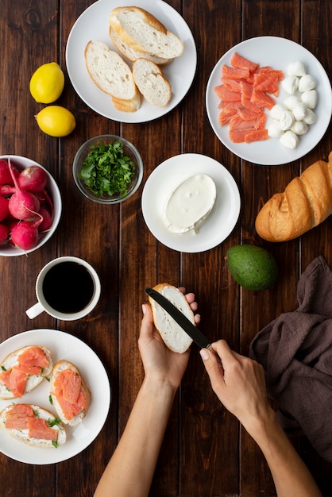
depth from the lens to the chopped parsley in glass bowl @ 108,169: 111.7 centimetres
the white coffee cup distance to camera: 109.8 centimetres
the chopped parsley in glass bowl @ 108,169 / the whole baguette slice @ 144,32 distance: 21.3 centimetres
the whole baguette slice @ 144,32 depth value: 111.1 centimetres
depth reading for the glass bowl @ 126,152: 113.7 centimetres
